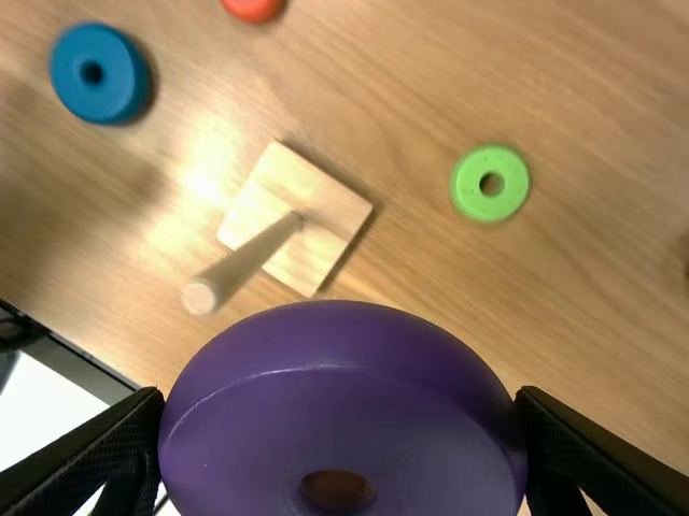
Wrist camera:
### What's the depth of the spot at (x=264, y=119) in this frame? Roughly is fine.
Approx. 0.30 m.

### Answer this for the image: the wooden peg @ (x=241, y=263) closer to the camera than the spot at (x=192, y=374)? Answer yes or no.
No.

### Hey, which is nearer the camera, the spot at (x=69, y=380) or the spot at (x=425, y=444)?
The spot at (x=425, y=444).

